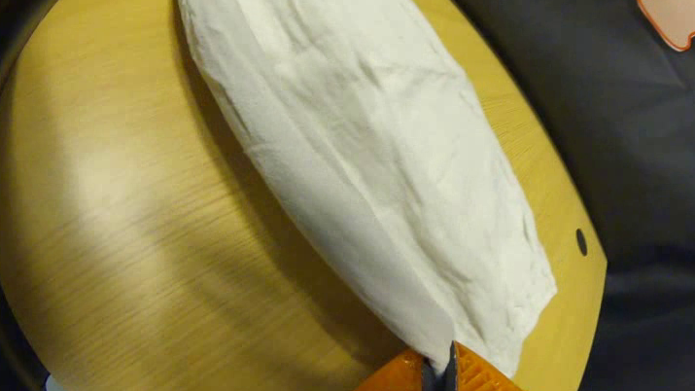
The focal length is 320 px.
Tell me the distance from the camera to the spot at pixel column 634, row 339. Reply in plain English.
About 46.8 centimeters from the camera.
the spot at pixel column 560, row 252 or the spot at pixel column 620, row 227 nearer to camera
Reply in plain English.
The spot at pixel column 560, row 252, I think.
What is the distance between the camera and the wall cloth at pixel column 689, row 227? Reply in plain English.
35.3 centimeters from the camera.
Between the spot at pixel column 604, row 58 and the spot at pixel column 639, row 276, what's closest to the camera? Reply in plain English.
Closer: the spot at pixel column 604, row 58
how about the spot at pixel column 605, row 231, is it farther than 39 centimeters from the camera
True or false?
true
